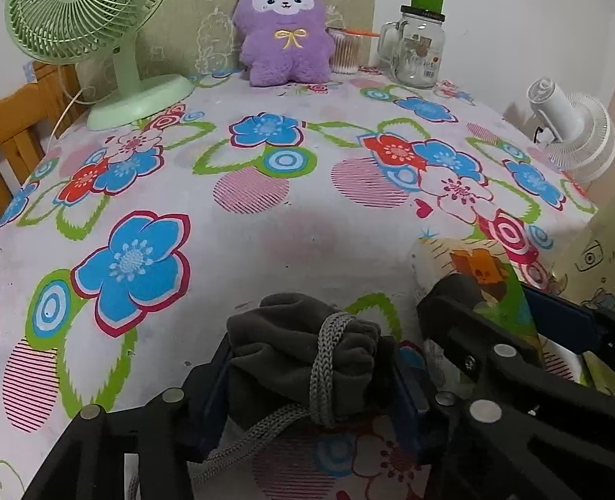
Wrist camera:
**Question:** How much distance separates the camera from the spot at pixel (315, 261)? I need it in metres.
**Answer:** 0.159 m

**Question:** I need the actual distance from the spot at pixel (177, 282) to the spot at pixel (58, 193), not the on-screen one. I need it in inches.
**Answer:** 7.8 in

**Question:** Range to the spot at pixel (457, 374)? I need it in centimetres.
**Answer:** 9.3 cm

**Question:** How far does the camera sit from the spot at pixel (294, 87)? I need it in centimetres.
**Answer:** 35.9 cm

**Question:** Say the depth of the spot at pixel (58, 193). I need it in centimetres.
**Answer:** 20.7 cm

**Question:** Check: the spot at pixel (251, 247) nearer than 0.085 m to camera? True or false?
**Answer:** false

